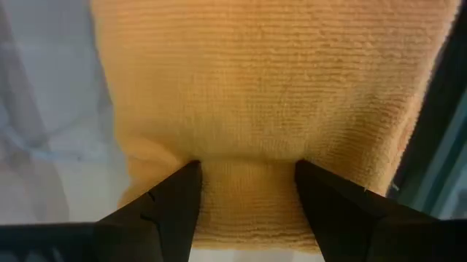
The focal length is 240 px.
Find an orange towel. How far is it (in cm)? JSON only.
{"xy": [270, 86], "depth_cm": 9.4}
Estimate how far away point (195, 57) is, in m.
0.093
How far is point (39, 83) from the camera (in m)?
0.133
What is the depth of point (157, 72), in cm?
9.6
